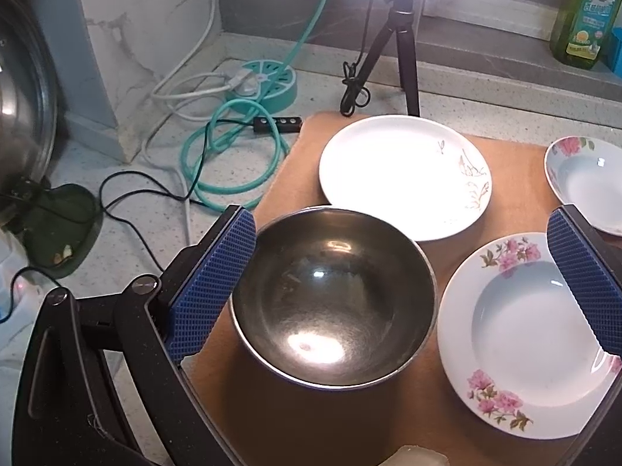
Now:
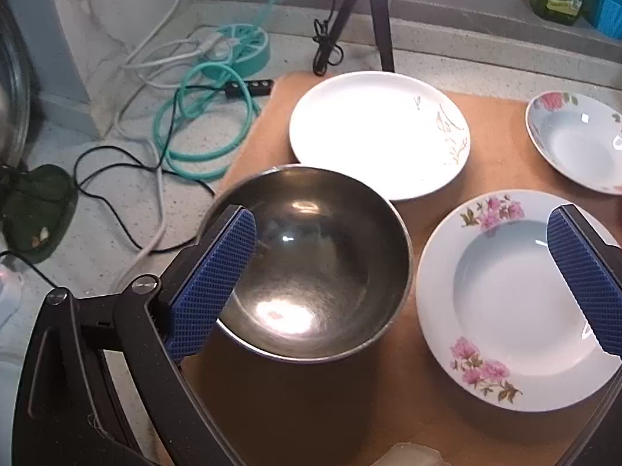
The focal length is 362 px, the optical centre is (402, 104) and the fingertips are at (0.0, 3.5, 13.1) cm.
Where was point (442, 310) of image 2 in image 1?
[461, 345]
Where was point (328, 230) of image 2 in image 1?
[356, 269]
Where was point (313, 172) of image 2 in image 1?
[342, 214]
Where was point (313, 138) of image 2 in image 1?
[342, 180]
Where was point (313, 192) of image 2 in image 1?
[342, 232]
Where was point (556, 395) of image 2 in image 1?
[565, 423]
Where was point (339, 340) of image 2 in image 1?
[363, 370]
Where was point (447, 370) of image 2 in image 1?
[463, 400]
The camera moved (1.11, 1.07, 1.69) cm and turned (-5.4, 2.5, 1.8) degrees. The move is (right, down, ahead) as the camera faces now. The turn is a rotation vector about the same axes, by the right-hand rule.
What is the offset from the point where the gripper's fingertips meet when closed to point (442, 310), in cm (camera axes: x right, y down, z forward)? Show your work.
In image 1: (461, 345)
Lens distortion: too large to triangulate
Depth by eye ≈ 23.1 cm
Right of the camera ≈ 2.9 cm
Down from the camera ≈ 15.0 cm
Offset = (right, down, depth) − fingertips = (2.9, 15.0, 23.1) − (0.0, 3.5, 13.1) = (2.9, 11.5, 10.0) cm
Between the fingers? no
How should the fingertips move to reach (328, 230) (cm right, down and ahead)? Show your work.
In image 1: (356, 269)
Lens distortion: too large to triangulate
Depth by eye ≈ 25.2 cm
Right of the camera ≈ -5.5 cm
Down from the camera ≈ 9.4 cm
Offset = (right, down, depth) − fingertips = (-5.5, 9.4, 25.2) − (0.0, 3.5, 13.1) = (-5.5, 5.9, 12.1) cm
Between the fingers? no
